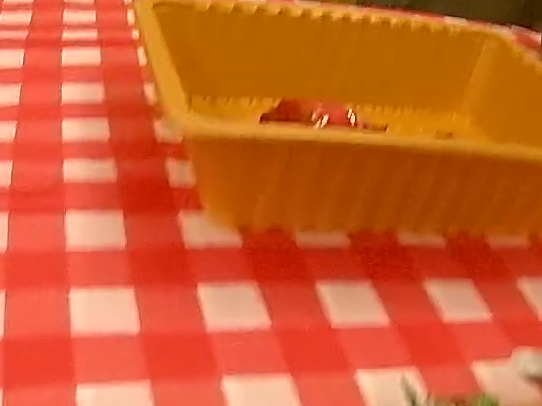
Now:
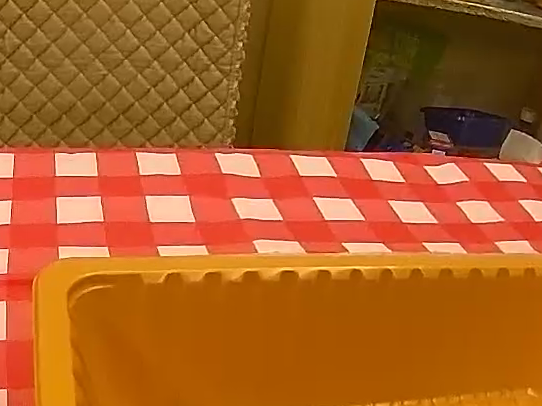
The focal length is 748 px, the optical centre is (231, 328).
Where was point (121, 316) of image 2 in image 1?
[182, 26]
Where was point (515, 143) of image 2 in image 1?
hidden
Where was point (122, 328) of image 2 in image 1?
[182, 34]
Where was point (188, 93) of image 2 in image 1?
hidden
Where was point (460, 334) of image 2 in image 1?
[399, 64]
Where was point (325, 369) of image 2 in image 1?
[309, 75]
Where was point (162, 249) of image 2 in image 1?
hidden
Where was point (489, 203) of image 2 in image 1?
hidden
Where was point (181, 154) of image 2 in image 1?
out of view
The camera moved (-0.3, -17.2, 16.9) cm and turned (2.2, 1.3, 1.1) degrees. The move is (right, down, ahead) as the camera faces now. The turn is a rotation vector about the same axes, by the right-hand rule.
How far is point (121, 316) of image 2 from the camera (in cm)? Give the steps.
In image 1: (182, 26)
Lens distortion: too large to triangulate
Depth by eye ≈ 29.4 cm
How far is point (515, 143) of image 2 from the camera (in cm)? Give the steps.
In image 1: hidden, so can't triangulate
Depth by eye ≈ 119.5 cm
